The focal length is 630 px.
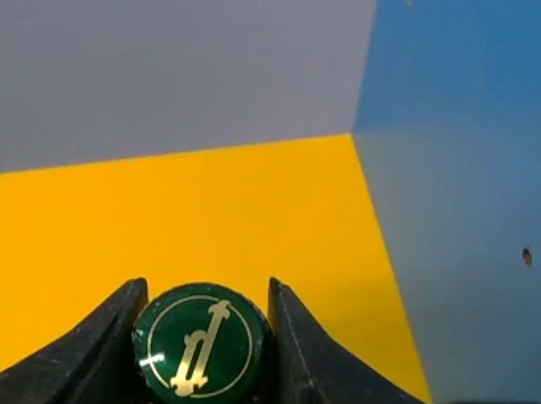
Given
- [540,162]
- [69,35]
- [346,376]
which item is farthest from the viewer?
[69,35]

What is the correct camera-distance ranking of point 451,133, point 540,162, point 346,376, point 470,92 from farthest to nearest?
1. point 451,133
2. point 470,92
3. point 540,162
4. point 346,376

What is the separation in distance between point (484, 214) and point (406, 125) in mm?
83

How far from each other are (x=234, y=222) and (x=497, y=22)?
0.189 meters

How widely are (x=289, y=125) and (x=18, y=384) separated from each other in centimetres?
31.4

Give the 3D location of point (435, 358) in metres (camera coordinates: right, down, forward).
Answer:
(0.073, 0.070, 0.281)

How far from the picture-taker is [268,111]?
1.218ft

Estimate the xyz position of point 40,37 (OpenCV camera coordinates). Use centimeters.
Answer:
(-11.6, -8.3, 31.0)

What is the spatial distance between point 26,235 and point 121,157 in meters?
0.076

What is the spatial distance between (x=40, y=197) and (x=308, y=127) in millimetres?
166

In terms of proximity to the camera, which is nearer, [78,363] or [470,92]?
[78,363]

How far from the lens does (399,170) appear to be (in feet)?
1.009

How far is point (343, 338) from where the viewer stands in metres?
0.310

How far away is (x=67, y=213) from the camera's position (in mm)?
351

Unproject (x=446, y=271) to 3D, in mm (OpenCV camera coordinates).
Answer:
(71, 29, 258)

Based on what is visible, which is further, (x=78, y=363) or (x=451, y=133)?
(x=451, y=133)

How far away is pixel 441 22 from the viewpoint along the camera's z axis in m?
0.242

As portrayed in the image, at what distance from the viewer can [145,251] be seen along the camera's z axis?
337 mm

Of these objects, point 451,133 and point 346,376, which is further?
point 451,133

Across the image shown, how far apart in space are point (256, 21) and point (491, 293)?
18.1cm

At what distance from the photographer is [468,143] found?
0.742 ft

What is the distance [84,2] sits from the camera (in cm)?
29.9

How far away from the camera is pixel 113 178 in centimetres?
36.8
